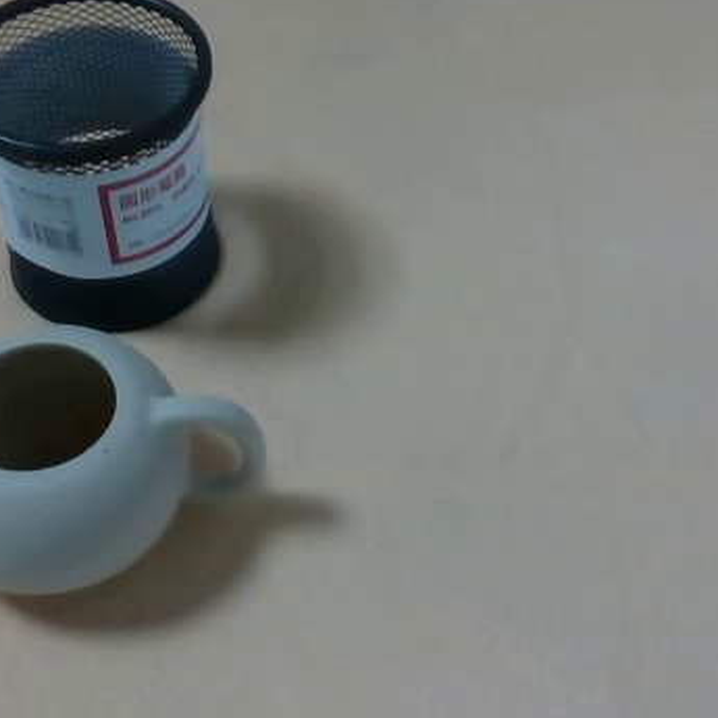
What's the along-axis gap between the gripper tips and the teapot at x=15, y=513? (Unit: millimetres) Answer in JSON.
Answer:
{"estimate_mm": 221}
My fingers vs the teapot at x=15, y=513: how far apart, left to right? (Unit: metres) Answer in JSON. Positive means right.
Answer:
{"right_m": -0.089}
